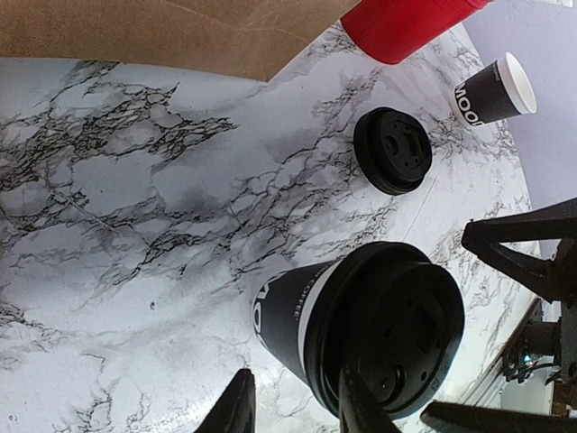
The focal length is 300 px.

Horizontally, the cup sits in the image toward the right.
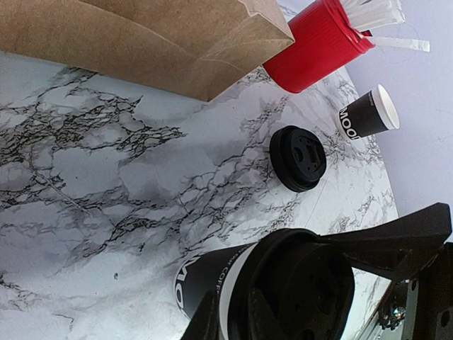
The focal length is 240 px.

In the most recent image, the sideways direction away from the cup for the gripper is left.
